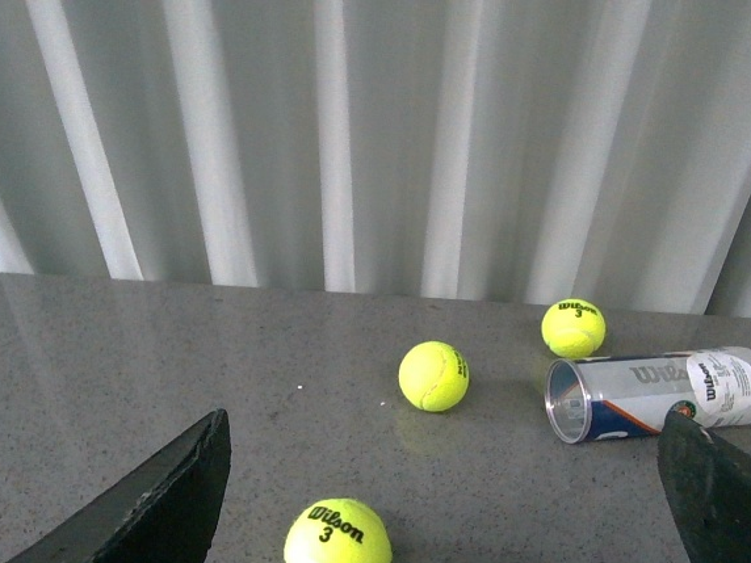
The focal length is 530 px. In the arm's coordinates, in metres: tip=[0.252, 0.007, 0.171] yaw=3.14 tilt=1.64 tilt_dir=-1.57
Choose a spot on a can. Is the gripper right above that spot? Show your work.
Can: pixel (662, 395)
Where the gripper would land: below the picture
Offset right in the picture: about 0.230 m
Offset up in the picture: about 0.290 m
Picture right, in the arm's axes = (cos(yaw), sin(yaw)) = (cos(3.14), sin(3.14)) = (-1.000, 0.002)
Picture up, in the arm's axes = (-sin(yaw), cos(yaw)) = (-0.002, -1.000)
Move = offset right * picture right + offset up * picture up = 0.230 * (-1.000, 0.002) + 0.290 * (-0.002, -1.000) = (-0.231, -0.290) m
Goal = tip + move = (0.252, 0.007) + (-0.231, -0.290) = (0.021, -0.283) m
Distance to move = sqrt((-0.231)^2 + (-0.290)^2) = 0.371 m
Lined up (within 0.02 m)? 0.371 >= 0.02, so no
